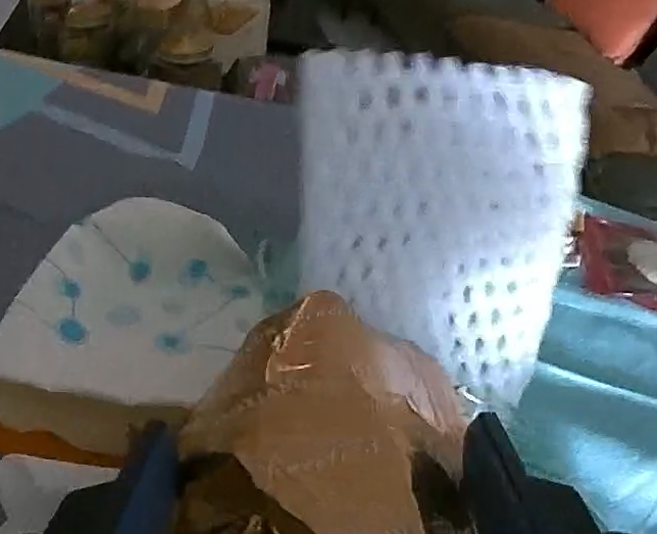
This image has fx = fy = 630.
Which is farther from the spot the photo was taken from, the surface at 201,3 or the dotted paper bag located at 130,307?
The surface at 201,3
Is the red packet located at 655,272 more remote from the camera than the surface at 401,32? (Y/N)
N
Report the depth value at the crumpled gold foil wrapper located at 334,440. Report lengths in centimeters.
About 10.4 cm
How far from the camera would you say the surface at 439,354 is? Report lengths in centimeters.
About 18.0 cm
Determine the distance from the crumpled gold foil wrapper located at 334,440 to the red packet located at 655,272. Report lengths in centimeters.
About 23.7 cm
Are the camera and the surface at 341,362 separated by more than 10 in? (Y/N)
N
